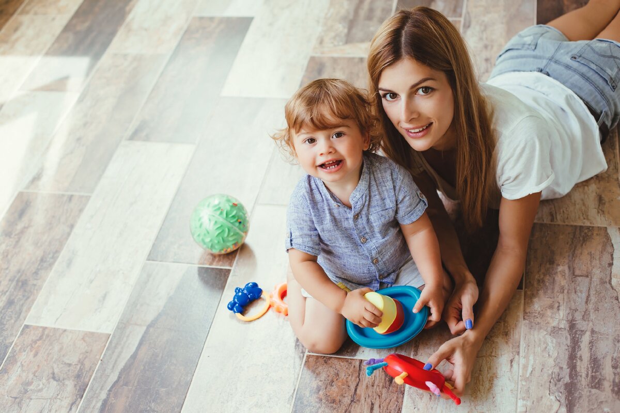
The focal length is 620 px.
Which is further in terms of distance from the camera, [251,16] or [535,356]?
[251,16]

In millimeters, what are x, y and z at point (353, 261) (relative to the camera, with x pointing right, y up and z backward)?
(100, -127, -1418)

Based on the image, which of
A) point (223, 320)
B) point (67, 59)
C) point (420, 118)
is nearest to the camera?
point (420, 118)

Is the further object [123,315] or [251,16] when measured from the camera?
[251,16]

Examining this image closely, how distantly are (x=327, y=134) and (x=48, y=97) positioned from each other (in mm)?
1472

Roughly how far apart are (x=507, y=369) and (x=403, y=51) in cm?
71

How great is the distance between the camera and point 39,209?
6.27 feet

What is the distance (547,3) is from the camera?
2193 mm

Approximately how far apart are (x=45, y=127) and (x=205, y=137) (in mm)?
606

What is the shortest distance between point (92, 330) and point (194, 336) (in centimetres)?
28

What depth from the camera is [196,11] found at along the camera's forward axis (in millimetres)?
2537

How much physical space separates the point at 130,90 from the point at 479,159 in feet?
4.58

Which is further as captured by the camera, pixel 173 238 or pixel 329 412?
pixel 173 238

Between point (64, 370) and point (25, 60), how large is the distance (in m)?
1.47

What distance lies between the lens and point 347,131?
1.25 m

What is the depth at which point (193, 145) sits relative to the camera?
2010 mm

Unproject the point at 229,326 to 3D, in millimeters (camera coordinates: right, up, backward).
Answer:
(-200, -296, -1529)

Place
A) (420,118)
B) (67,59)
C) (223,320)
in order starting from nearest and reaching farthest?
(420,118) < (223,320) < (67,59)

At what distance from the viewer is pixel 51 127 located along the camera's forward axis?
85.4 inches

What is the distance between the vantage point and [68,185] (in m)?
1.97

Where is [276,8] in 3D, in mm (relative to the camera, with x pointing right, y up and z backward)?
(-133, 792, -2471)

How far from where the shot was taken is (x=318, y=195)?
134 cm

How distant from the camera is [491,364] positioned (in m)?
1.34
